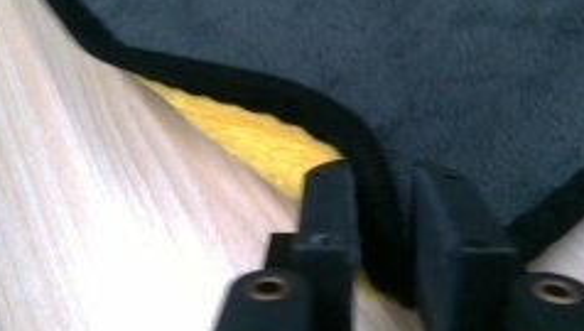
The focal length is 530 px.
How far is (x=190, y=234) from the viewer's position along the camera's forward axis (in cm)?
14.8

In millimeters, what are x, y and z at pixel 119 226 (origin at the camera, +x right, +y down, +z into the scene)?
(-49, 17, 154)

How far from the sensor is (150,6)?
19.7cm

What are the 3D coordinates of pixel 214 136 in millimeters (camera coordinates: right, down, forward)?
(-22, -9, 157)

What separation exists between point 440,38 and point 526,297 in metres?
0.114

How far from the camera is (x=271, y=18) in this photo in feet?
0.596

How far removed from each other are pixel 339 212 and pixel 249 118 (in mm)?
76

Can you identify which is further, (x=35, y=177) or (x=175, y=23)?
(x=175, y=23)

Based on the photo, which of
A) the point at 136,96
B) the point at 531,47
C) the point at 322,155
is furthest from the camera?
the point at 136,96

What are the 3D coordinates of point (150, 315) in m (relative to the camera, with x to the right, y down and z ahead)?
(-0.036, 0.038, 0.139)

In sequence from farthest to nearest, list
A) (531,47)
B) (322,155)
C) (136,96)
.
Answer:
(136,96) > (531,47) > (322,155)

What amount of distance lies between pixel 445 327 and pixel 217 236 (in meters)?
0.083

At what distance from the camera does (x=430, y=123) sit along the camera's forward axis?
150 mm

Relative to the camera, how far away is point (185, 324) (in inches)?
5.34

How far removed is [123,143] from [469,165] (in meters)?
0.104

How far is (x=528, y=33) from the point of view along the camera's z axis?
0.159 m

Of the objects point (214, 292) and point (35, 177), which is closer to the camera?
point (214, 292)

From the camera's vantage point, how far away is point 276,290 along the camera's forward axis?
73mm

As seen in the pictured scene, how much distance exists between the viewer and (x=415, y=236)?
0.094 meters

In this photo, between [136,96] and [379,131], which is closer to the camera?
[379,131]

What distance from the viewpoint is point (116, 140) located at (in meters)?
0.170

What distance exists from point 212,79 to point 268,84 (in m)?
0.018
